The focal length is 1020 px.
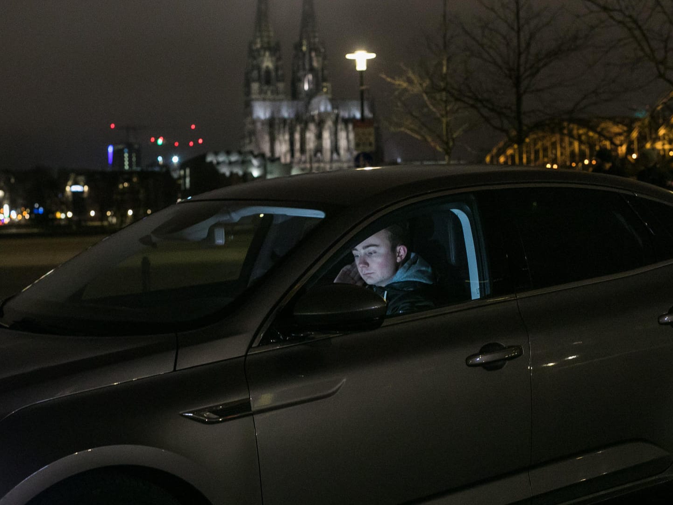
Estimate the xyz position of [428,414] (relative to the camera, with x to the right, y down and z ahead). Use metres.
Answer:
(0.32, 0.56, 3.49)

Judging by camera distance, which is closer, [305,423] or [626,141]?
[305,423]

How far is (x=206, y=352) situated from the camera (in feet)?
10.4

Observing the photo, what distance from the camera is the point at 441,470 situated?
3520mm

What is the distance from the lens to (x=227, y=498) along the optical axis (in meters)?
3.11

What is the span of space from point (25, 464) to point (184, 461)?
18.3 inches

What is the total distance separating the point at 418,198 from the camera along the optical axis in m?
3.86

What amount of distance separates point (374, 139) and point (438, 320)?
26.2m

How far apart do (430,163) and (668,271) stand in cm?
113

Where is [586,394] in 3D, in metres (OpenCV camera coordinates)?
(0.96, 0.55, 3.90)

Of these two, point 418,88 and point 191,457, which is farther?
point 418,88

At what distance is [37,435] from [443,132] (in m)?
29.6

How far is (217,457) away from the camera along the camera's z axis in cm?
310

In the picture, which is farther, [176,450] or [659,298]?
[659,298]

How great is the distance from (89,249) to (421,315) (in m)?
1.67

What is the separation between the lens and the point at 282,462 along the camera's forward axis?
10.5 feet

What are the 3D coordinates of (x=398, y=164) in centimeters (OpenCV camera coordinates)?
(28, -40, 467)

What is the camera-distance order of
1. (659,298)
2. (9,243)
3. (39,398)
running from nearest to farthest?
(39,398) < (659,298) < (9,243)

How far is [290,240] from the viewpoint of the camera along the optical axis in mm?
4076

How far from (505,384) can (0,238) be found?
2084 inches

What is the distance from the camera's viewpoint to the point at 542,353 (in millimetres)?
3793

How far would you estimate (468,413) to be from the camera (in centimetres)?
357

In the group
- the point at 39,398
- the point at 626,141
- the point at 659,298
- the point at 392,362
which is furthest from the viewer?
the point at 626,141
